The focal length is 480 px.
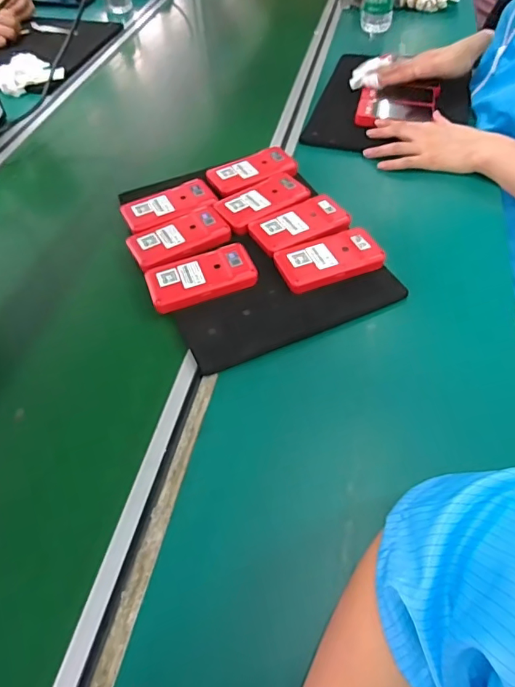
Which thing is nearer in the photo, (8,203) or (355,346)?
(355,346)

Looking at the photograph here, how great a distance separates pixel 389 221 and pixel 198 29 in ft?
4.03

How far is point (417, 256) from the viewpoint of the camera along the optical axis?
573 mm

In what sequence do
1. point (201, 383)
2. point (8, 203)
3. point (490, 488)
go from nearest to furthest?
point (490, 488) → point (201, 383) → point (8, 203)

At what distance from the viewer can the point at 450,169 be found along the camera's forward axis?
0.68 m

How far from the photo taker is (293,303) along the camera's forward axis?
538mm

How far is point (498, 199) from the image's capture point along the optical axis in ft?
2.15

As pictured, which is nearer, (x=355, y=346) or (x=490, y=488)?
(x=490, y=488)

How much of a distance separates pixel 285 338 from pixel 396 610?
0.960 ft

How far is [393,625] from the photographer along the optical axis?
11.02 inches

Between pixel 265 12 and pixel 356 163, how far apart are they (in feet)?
5.61

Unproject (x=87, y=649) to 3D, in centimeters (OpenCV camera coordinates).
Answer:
(-12.2, 22.0, 34.3)

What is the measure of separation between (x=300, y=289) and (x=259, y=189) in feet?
0.60

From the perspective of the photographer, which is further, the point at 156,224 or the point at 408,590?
the point at 156,224

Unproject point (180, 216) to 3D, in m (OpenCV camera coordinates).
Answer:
(-0.098, -0.161, 0.608)

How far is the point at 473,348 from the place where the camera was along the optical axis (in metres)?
0.49

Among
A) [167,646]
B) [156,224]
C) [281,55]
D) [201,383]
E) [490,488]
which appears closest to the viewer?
[490,488]

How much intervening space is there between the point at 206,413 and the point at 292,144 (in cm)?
50.7

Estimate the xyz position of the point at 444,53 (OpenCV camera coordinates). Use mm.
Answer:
(298, -462, 759)

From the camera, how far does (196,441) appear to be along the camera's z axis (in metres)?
0.44

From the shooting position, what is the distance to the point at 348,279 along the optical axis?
549 mm

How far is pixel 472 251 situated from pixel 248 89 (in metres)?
1.94

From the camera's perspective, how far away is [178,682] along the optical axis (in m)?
0.34
